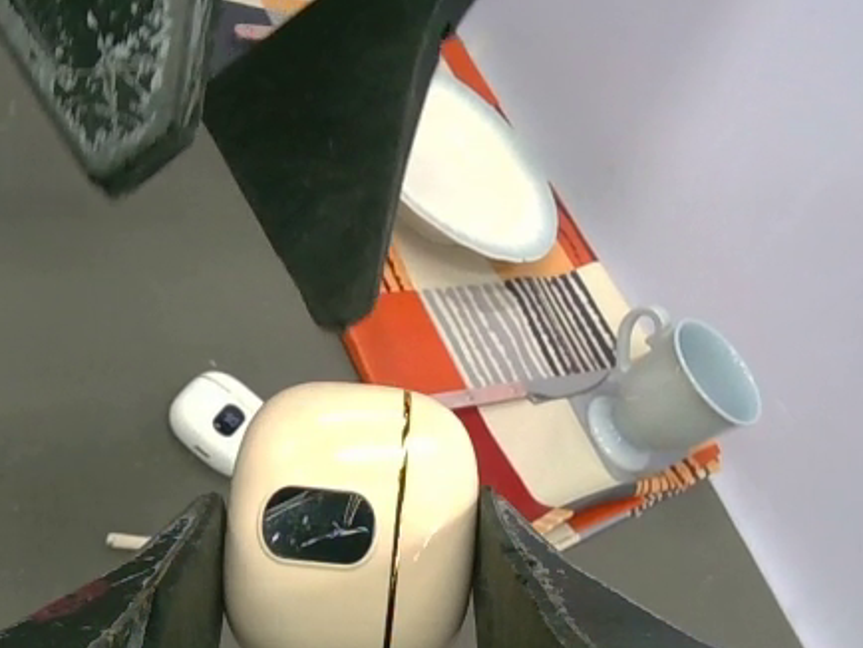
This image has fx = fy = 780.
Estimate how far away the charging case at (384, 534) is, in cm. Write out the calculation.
Physical span: about 4.2 cm
Opposite edges: (229, 520), (473, 543)
Span in pixels = sqrt((473 - 229)^2 + (543 - 520)^2) = 245 px
Distance = focal length * physical span / span in pixels = 780 * 4.2 / 245 = 13.4 cm
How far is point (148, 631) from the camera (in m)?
0.087
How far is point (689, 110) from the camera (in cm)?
66.7
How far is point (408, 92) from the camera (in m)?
0.183
